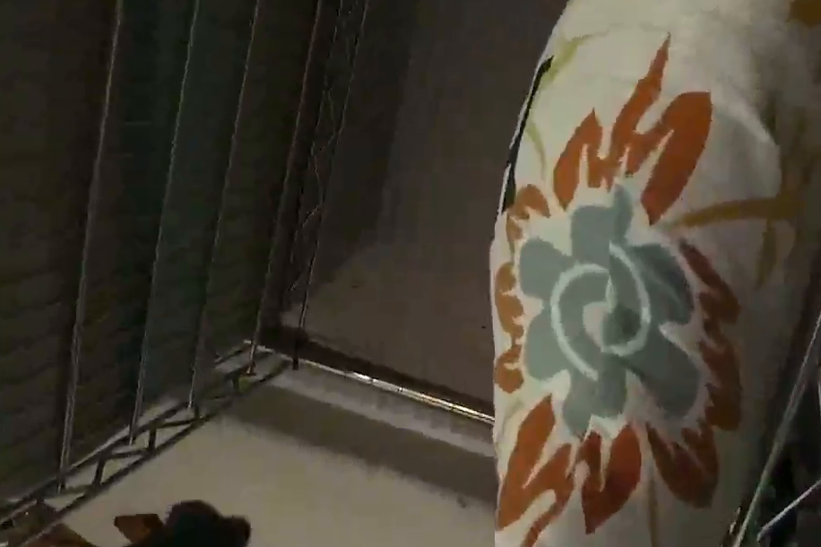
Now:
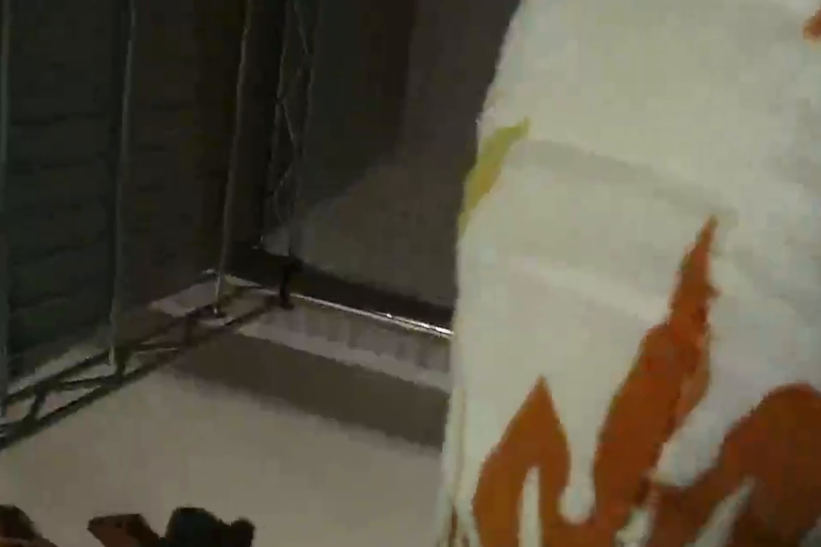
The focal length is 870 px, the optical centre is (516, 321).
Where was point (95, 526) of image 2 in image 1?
[119, 522]
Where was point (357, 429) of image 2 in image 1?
[336, 454]
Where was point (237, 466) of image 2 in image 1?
[254, 488]
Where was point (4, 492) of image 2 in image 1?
hidden
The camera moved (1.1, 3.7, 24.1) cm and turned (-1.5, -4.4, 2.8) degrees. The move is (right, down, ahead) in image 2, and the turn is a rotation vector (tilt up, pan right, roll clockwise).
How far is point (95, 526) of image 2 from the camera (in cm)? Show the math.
Match in image 1: (119, 522)
Lens distortion: too large to triangulate
Depth ≈ 73.1 cm
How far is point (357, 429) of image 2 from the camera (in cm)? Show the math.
Match in image 1: (336, 454)
Lens distortion: small
Without the rotation = (336, 454) rotated by (1.5, 4.4, -2.8) degrees = (411, 436)
Shift in x = 411 - 357 = 54 px
Pixels from centre = 411 - 516 = -105 px
Depth = (focal length · move right - pixels from centre · move ahead) / shift = (870 · 1.1 - (-105) · 24.1) / 54 = (957 - (-2530.5)) / 54 = 3487.5 / 54 = 64.6 cm
